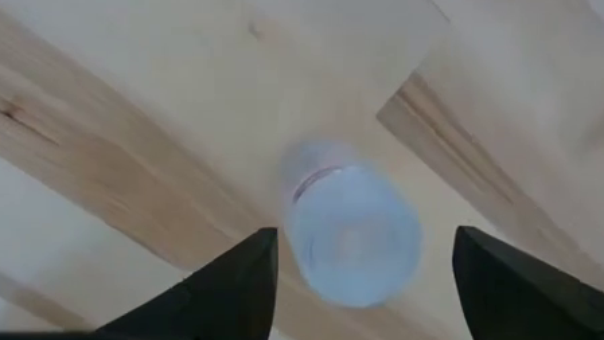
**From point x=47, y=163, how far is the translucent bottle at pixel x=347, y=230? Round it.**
Approximately 11 centimetres.

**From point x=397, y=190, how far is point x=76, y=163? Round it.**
Approximately 12 centimetres.

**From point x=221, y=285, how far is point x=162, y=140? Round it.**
Approximately 9 centimetres.

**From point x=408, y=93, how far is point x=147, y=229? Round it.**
Approximately 11 centimetres.

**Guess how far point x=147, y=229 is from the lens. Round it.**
Approximately 16 centimetres.

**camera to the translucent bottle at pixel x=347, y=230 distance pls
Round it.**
Approximately 12 centimetres.

